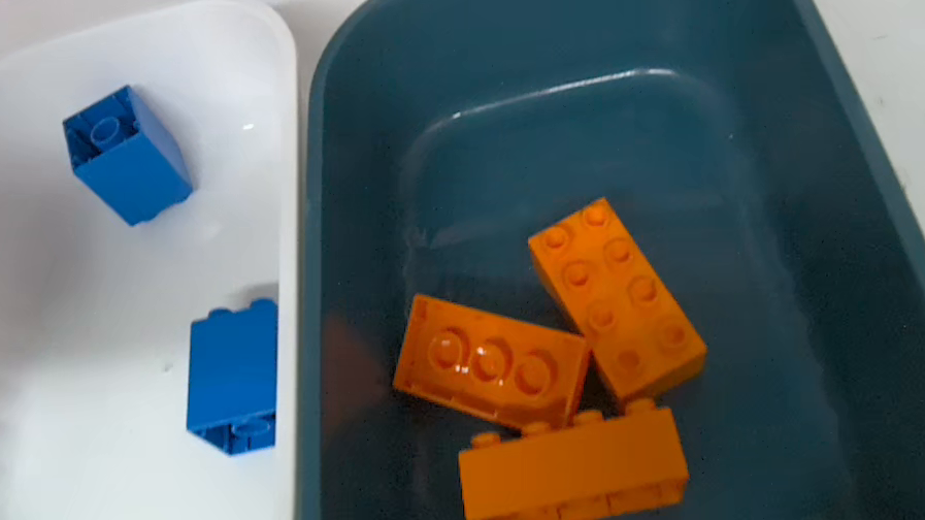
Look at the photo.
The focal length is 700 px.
Q1. If you use the orange lego near x=590, y=472 as a reference, is the blue brick near x=123, y=149 on the left or the right in the photo?
A1. left

Q2. Which direction, right or left, would a robot push the orange brick near x=590, y=261 to get it to the blue brick near x=123, y=149?
A2. left

Q3. Is the orange brick near x=590, y=261 wider than 5.8 cm across?
A3. nope

Q4. Direction in the image for moving the orange lego near x=590, y=472 to the blue brick near x=123, y=149? Answer up or down.
A4. up

